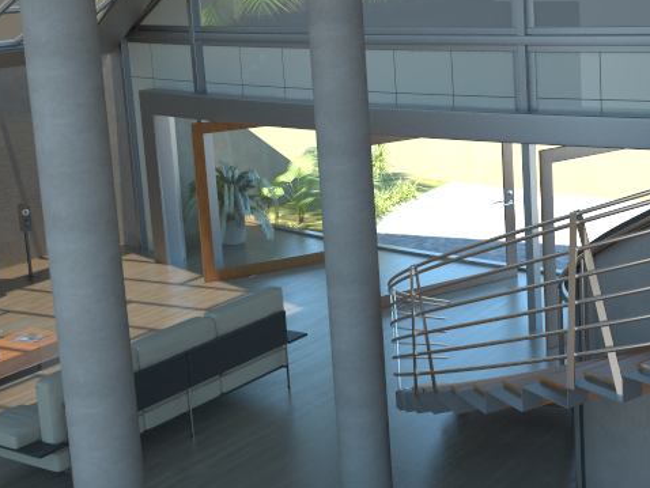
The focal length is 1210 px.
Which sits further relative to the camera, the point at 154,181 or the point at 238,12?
the point at 154,181

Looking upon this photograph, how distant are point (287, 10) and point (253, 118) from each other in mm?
1326

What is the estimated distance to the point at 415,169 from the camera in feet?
43.9

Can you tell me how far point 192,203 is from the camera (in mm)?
17748

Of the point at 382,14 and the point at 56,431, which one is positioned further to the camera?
the point at 382,14

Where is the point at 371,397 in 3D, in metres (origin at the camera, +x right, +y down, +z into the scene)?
(0.34, 1.10, 8.74)

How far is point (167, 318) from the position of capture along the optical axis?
13.8m

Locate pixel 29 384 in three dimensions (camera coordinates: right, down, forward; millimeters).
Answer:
(-2796, 1322, 12047)

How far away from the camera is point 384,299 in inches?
531

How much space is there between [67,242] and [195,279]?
8.74 metres

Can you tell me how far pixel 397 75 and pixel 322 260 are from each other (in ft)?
11.7

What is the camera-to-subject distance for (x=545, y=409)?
10.2 meters

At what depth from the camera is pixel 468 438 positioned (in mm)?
9815

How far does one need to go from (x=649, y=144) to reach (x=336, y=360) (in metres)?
3.95

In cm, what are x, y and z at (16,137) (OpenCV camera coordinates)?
(-406, -143, 1654)

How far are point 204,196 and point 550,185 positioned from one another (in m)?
5.02

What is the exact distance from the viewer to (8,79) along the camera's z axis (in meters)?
16.3

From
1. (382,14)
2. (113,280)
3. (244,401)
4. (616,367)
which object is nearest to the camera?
(616,367)

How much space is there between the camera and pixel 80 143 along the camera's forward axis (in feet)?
21.3

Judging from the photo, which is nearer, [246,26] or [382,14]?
[382,14]

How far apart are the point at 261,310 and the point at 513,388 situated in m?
5.20

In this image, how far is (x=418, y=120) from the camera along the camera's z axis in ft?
40.6

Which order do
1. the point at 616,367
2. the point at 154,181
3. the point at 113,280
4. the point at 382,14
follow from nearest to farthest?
1. the point at 616,367
2. the point at 113,280
3. the point at 382,14
4. the point at 154,181
